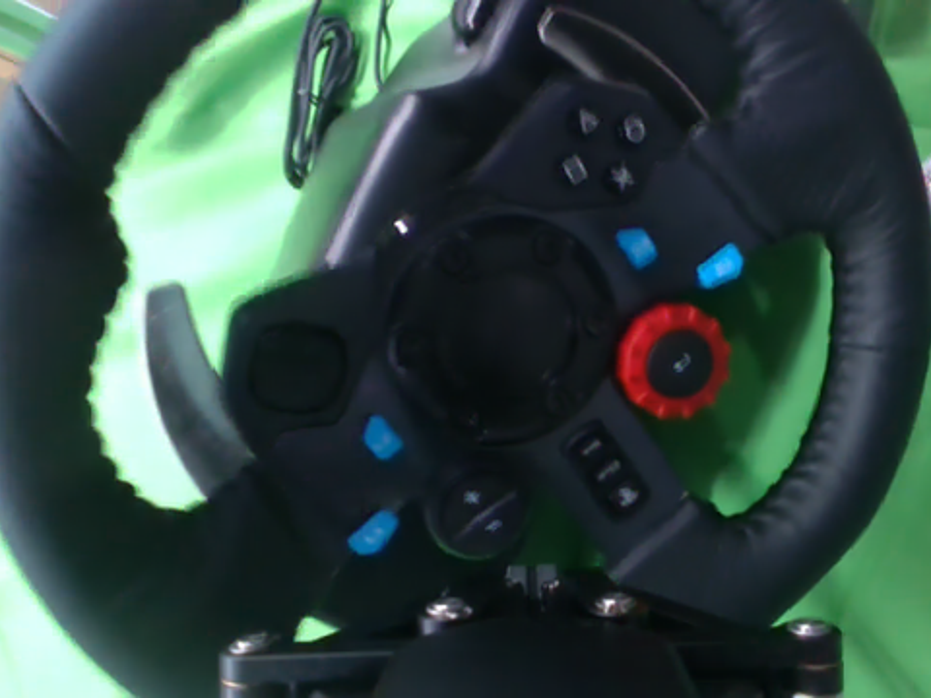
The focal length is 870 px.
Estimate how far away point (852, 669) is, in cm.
35.6
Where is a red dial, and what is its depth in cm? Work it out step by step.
Pixel: (672, 348)
Edges: (674, 305), (674, 417)
Apparent size = 417 - 305 = 112 px
Physical size ≈ 3.6 cm
Distance = focal length * physical size / apparent size = 870 * 3.6 / 112 = 28.0 cm
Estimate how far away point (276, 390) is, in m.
0.24
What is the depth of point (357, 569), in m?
0.26
